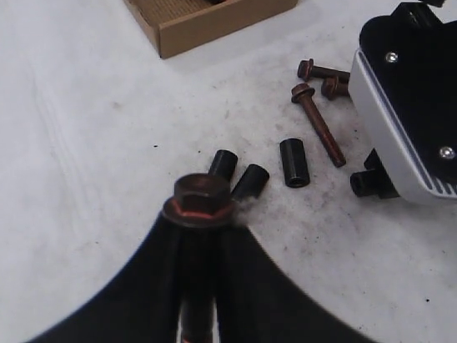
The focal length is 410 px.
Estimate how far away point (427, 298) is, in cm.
26.3
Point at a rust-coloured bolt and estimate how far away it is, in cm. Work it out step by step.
Position in the image: (302, 93)
Edge pixels: (297, 85), (345, 159)
Size in the image = sqrt((345 - 297)^2 + (159 - 85)^2) = 88 px
Actual size: about 7.0 cm
Depth = focal length * actual size / size in the image = 410 * 7.0 / 88 = 32.6 cm
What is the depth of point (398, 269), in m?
0.274
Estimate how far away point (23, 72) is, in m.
0.375
